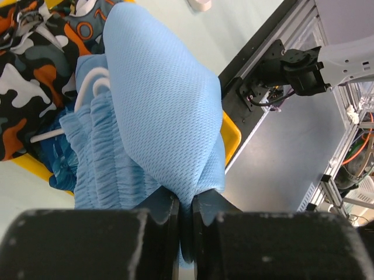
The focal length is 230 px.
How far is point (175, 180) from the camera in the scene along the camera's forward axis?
9.7cm

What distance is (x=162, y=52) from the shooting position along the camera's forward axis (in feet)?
0.39

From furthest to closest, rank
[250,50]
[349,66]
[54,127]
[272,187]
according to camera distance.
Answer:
[272,187] > [250,50] > [349,66] > [54,127]

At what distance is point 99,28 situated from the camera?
269mm

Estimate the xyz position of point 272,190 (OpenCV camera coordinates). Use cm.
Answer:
(22.8, 13.4, 62.4)

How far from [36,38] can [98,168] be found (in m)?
0.18

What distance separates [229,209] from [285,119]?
24.02 inches

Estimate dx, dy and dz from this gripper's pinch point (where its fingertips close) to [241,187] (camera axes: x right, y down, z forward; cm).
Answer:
(12.7, 9.4, 40.1)

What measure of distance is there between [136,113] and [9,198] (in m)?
0.29

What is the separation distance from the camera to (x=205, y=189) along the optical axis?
0.320 feet

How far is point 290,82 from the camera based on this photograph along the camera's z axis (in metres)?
0.47

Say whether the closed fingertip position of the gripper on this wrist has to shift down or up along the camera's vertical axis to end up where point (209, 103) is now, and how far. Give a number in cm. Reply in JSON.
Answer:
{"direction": "up", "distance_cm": 3.6}

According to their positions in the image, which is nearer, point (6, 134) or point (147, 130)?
point (147, 130)

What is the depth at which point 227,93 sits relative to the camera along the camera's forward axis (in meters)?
0.49

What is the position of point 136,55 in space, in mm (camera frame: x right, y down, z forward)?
(-28, -47, 122)

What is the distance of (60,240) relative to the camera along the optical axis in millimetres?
32

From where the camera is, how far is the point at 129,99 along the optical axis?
11.8cm

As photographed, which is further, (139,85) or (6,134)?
(6,134)

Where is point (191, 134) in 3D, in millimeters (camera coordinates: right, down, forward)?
(1, -3, 100)

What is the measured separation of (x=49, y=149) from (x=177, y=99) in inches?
8.25

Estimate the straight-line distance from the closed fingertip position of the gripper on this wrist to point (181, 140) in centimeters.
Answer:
5.2

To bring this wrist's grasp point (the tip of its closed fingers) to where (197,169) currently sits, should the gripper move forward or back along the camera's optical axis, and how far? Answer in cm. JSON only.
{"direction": "back", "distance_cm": 5.3}

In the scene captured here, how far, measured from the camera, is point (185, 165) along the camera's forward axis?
9.7 cm

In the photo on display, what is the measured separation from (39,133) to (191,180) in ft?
0.77

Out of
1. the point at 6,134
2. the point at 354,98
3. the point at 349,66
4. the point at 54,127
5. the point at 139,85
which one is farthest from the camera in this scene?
the point at 354,98

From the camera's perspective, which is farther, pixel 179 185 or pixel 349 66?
pixel 349 66

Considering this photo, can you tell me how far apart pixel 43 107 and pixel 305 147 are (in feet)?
2.28
